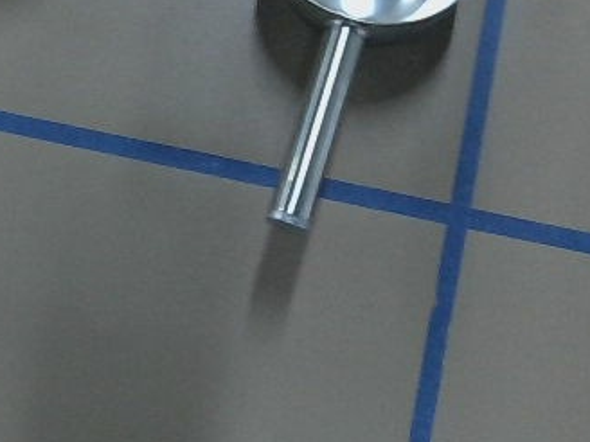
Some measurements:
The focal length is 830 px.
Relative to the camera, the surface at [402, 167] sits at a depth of 40.3 centimetres.
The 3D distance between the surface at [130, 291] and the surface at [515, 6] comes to 23.4 centimetres.
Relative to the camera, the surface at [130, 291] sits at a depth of 39.0 centimetres.
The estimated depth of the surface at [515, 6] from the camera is 41.5 centimetres.
